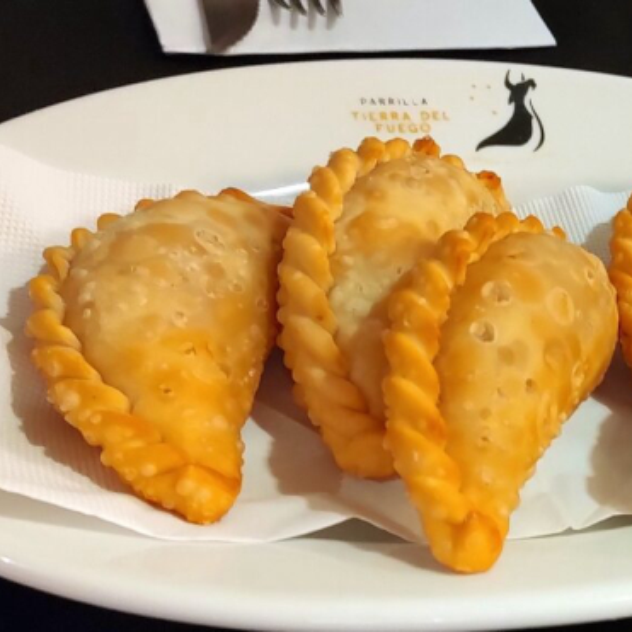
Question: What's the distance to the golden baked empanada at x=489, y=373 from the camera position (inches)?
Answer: 18.0 in

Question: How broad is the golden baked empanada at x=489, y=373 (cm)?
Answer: 6.1 cm

